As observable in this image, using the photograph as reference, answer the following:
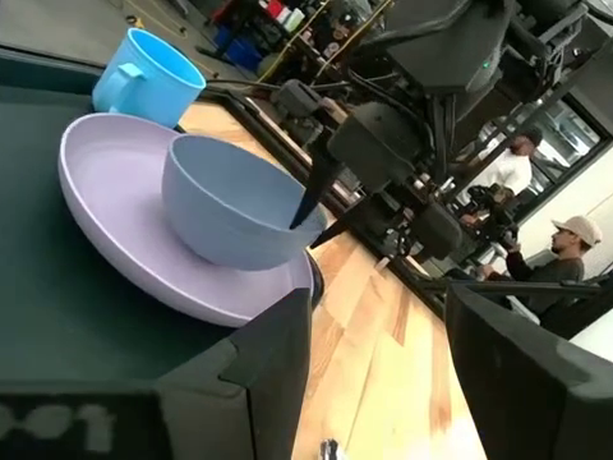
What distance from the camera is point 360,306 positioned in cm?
55.1

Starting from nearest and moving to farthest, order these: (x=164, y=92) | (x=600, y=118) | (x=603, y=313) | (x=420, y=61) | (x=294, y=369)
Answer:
(x=294, y=369) < (x=420, y=61) < (x=164, y=92) < (x=603, y=313) < (x=600, y=118)

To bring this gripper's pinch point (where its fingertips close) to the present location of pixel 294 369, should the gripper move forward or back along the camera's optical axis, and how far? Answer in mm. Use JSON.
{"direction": "back", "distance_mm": 23}

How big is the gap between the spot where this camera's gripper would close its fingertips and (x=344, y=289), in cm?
45.4

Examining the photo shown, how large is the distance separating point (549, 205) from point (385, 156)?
3932 millimetres

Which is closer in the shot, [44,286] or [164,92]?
[44,286]

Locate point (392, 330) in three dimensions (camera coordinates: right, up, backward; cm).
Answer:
(12.0, -13.9, -56.3)

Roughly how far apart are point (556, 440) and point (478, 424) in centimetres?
2.8

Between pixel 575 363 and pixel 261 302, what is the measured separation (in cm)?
33.3

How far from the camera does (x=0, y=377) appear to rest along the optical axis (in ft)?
0.697

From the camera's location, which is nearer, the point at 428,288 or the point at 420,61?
the point at 420,61

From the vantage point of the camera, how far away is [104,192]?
13.78 inches

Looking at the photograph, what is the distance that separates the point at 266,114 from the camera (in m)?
0.855

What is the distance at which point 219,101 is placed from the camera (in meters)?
0.764

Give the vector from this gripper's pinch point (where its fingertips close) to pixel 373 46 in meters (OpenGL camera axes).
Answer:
(0.020, 0.130, -0.137)

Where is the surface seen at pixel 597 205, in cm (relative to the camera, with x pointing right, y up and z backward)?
(259.0, 22.4, -343.7)

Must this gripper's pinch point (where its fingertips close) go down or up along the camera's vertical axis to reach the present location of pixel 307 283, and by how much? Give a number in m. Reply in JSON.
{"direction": "down", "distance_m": 0.034}

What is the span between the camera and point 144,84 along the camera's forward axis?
1.331 ft

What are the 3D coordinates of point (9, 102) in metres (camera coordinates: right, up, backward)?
(-0.247, 0.106, -0.369)

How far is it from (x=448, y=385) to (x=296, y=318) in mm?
549

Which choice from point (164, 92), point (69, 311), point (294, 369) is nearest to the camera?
point (294, 369)

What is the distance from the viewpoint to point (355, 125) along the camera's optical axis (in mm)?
283

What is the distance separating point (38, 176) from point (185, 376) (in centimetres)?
32.9

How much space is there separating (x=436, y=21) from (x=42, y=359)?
281 mm

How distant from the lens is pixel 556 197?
3.534 meters

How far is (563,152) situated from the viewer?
341.4 centimetres

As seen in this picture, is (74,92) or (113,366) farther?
(74,92)
